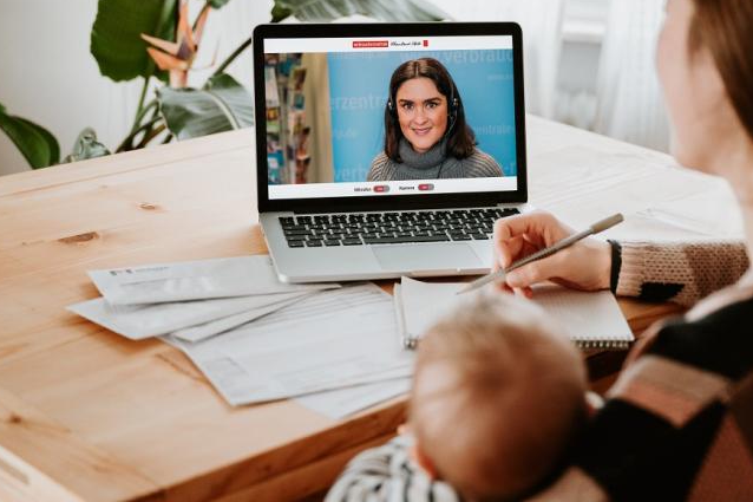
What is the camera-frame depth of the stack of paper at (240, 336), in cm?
119.0
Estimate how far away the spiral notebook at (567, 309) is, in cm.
124.3
